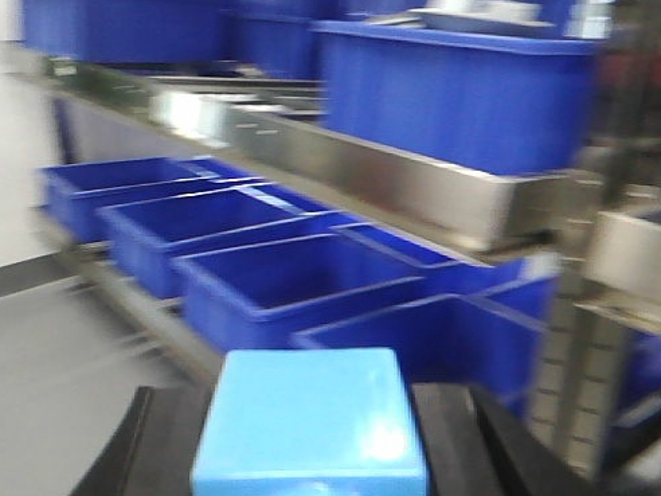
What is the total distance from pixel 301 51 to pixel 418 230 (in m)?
0.975

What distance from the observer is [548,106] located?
76.0cm

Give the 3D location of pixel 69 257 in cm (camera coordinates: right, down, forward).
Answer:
(-73.5, 2.7, 185.5)

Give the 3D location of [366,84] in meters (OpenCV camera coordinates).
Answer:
(0.047, -0.221, 0.904)

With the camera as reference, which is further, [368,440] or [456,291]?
[456,291]

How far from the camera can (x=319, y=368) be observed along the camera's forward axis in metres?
0.110

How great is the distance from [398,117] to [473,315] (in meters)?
0.627

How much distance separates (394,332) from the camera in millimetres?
1318

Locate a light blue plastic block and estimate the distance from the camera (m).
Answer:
(313, 417), 0.098 m

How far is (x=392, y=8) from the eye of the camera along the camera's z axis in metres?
1.393

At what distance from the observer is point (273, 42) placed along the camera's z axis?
5.675 feet

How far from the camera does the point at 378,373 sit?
109 millimetres

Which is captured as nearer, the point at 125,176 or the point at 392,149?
the point at 392,149

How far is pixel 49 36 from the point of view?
158.4 centimetres

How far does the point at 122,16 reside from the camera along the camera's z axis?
1.511 metres

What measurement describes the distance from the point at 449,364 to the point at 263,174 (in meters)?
0.667

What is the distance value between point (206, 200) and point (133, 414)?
1821 millimetres

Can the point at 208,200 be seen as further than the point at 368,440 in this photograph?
Yes
